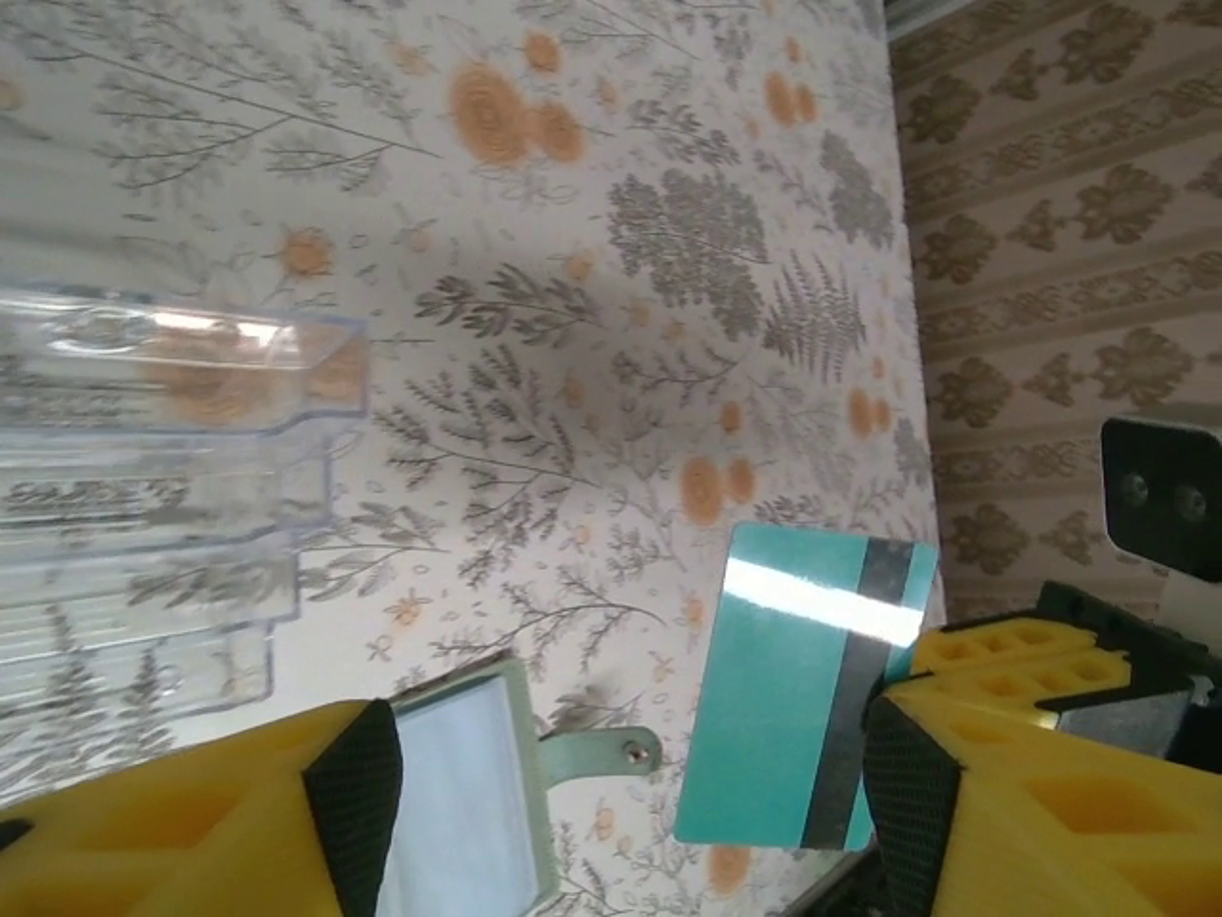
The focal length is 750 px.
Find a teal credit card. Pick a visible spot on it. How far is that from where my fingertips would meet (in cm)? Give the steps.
Where the fingertips would meet: pixel (631, 732), depth ≈ 9.4 cm
Teal credit card: pixel (821, 610), depth ≈ 18.1 cm
Ahead = object depth - fingertip depth = 18.1 - 9.4 = 8.7 cm
Right of the fingertips ≈ 4.8 cm
Down from the fingertips ≈ 0.2 cm
Straight-line distance = √(ahead² + right² + down²) = √(8.7² + 4.8² + 0.2²) = 9.9 cm
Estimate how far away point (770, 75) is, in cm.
52.6
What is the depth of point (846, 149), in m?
0.61
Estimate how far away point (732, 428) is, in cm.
45.0
